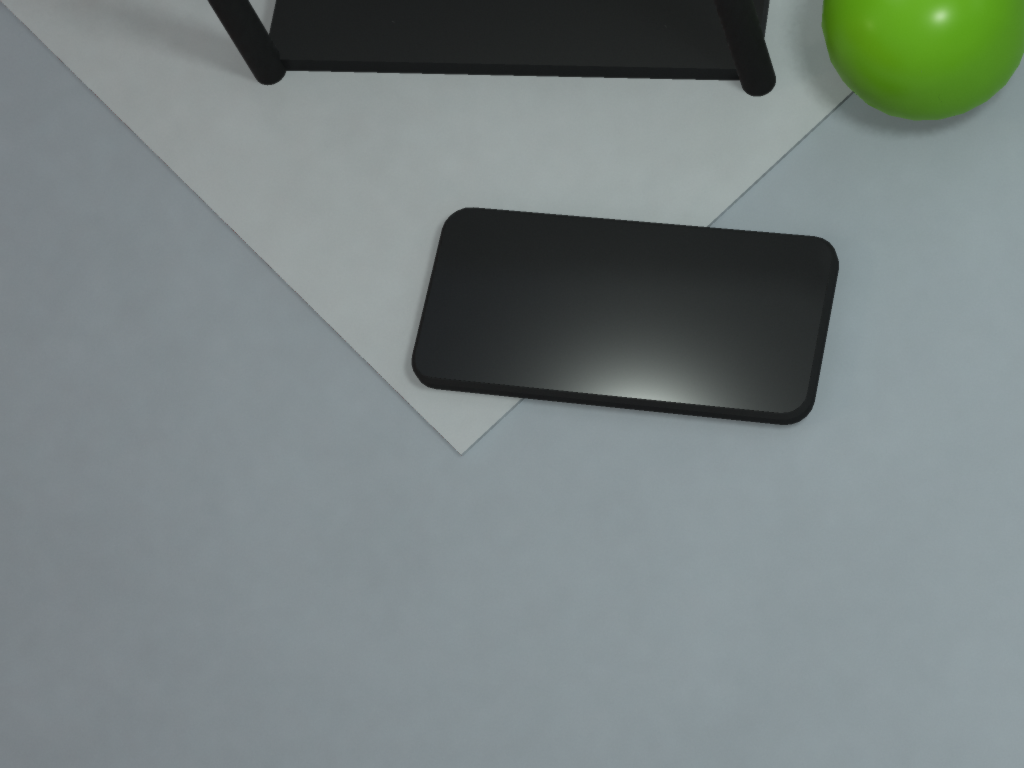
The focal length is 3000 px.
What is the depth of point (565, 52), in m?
1.185
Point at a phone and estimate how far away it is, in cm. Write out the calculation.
Location: (627, 314)
Opposite edges: (427, 292), (826, 333)
Size in the image = sqrt((826 - 427)^2 + (333 - 292)^2) = 401 px
True size: about 15.6 cm
Distance from the camera = focal length * true size / size in the image = 3000 * 15.6 / 401 = 116.7 cm
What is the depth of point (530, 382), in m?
1.131
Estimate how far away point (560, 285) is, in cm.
114.5
